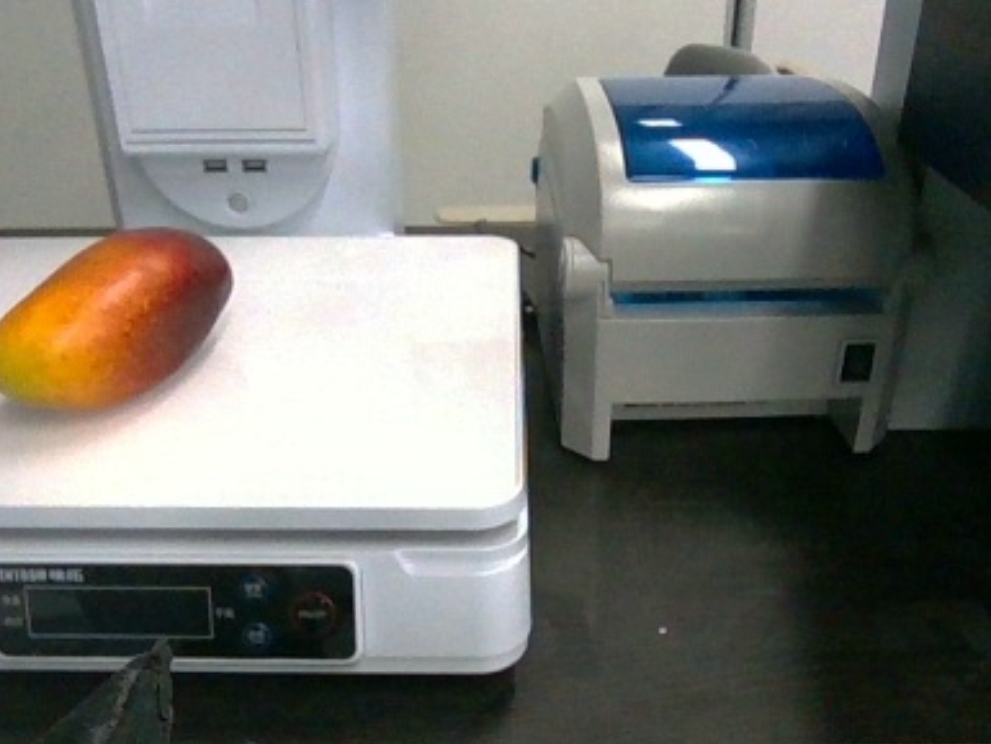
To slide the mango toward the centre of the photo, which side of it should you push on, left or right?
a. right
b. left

b

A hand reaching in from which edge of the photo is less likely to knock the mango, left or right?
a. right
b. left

a

